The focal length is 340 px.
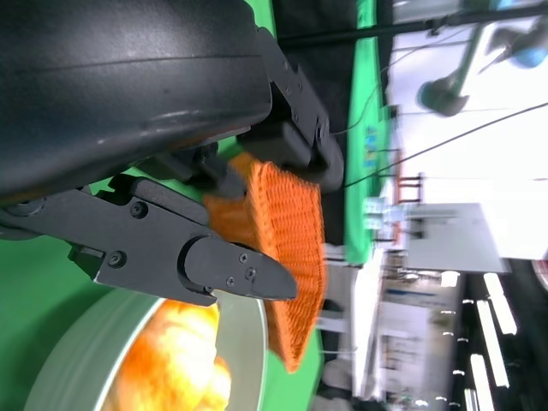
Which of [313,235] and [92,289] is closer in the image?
[92,289]

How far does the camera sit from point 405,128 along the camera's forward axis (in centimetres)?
192.4

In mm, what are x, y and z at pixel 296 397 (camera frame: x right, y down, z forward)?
(36, 402, 696)

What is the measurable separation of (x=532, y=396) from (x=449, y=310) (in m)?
1.64

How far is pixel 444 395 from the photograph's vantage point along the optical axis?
5235 millimetres

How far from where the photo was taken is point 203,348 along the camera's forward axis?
0.601ft

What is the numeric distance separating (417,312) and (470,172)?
13.117ft

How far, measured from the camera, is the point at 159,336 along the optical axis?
17.0 cm

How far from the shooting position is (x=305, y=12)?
808 mm

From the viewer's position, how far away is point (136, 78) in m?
0.06

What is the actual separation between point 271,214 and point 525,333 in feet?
19.27

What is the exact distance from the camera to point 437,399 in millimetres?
5273

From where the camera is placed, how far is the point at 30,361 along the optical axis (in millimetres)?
209

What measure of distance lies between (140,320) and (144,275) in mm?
96

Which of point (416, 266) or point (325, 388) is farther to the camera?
point (325, 388)

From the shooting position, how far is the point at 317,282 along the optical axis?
0.55 m

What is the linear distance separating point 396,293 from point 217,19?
18.839 feet

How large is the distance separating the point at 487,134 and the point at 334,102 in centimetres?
132.9

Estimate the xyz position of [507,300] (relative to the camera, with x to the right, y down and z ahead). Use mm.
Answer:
(3358, 1396, 4868)

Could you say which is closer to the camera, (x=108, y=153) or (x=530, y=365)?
(x=108, y=153)

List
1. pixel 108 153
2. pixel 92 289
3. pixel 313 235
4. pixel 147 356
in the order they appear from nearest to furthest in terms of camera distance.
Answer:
pixel 108 153 < pixel 147 356 < pixel 92 289 < pixel 313 235

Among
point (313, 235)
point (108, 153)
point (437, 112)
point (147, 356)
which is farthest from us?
point (437, 112)

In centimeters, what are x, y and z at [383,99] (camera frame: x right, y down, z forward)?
(40.4, -41.7, 130.1)
